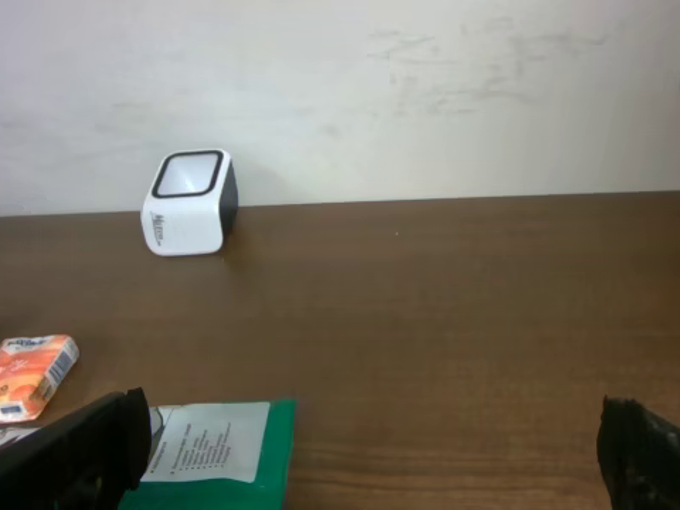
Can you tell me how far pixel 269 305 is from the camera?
43.6 centimetres

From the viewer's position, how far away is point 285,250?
0.53 meters

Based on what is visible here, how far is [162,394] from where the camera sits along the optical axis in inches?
13.68

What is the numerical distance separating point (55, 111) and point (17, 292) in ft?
0.87

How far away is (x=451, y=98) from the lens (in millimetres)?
550

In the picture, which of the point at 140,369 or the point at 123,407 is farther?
the point at 140,369

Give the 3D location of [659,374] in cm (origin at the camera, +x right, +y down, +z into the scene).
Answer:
(22.6, 8.5, 31.2)

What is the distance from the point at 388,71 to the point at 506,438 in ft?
1.40

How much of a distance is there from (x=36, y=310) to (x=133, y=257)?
114 mm

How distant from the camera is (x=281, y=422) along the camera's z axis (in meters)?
0.30

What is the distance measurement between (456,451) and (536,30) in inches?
18.01

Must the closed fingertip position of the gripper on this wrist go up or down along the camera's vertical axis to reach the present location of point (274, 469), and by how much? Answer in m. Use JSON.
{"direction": "down", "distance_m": 0.090}

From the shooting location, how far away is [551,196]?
0.59 meters

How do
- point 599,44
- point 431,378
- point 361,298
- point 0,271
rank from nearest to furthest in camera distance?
point 431,378 < point 361,298 < point 599,44 < point 0,271

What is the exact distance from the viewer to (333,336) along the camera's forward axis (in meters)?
0.39

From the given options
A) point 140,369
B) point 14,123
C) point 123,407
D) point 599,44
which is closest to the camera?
point 123,407

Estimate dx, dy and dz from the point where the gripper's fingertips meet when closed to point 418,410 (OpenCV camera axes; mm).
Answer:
(49, 71, 214)

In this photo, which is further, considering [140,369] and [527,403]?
[140,369]

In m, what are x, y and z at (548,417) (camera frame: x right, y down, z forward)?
(0.136, 0.106, 0.292)

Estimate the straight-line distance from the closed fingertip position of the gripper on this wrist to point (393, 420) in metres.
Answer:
0.23

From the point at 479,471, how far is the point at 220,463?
0.15 m

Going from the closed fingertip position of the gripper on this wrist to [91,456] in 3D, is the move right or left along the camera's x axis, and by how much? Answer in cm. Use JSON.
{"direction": "left", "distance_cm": 4.8}

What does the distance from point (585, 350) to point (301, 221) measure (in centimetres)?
36.5

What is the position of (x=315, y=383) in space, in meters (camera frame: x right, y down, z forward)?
(-0.018, 0.095, 0.342)

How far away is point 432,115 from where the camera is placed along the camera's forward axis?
0.56m

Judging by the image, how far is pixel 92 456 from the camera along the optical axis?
0.270ft
